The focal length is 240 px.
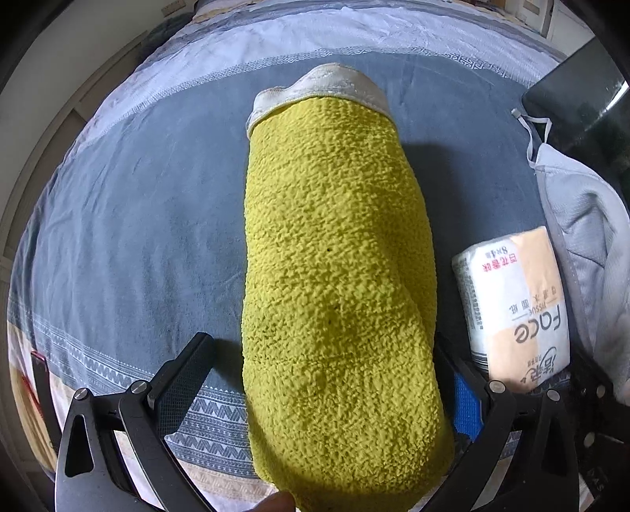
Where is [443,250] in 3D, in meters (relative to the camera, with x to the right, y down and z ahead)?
(0.060, -0.007, 0.105)

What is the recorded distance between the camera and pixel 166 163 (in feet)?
0.507

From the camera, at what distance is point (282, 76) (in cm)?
17.2

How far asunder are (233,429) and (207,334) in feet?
0.163

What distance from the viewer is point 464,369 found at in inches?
2.75

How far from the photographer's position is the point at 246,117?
156 mm

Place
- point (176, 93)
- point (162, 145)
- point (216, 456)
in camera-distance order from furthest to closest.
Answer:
point (176, 93) > point (162, 145) > point (216, 456)

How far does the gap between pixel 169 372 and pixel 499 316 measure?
126mm

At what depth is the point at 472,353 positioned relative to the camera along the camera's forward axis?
8.5 centimetres

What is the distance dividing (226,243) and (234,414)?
0.088 metres

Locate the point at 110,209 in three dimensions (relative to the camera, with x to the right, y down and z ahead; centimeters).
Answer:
(-17.9, -4.9, 15.1)

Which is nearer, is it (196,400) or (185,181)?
(196,400)

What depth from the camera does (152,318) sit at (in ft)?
0.378

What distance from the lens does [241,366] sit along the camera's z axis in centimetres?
10.3

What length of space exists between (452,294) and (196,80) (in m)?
0.339

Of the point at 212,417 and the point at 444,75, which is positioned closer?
the point at 212,417

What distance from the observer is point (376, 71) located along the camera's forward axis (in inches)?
6.23
